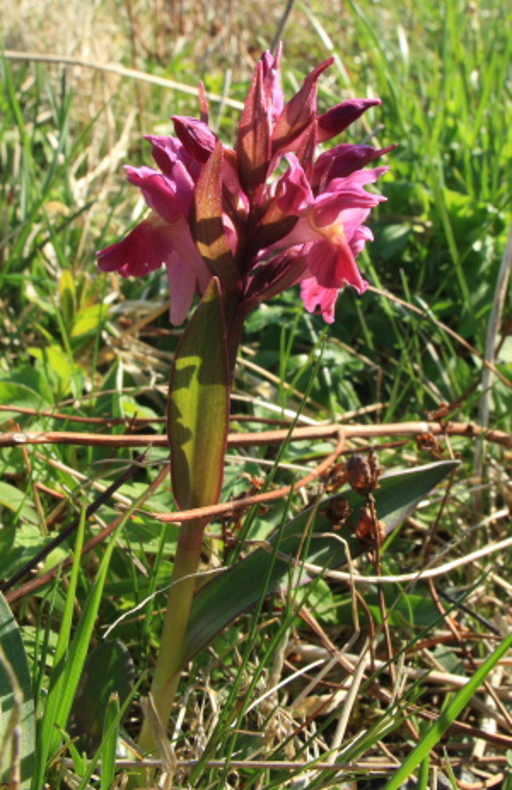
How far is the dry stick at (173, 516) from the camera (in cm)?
35.6
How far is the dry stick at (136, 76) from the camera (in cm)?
58.7
